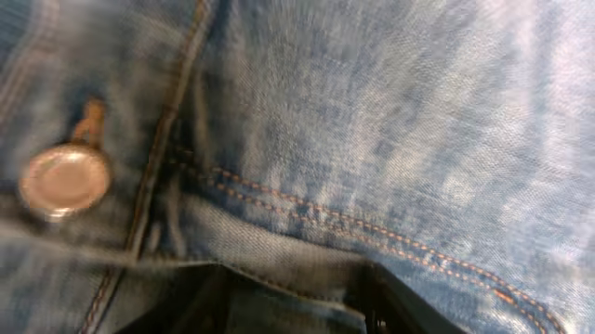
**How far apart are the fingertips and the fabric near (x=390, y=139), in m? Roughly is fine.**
That's about 0.06 meters.

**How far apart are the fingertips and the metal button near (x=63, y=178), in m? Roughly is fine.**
That's about 0.08 meters.

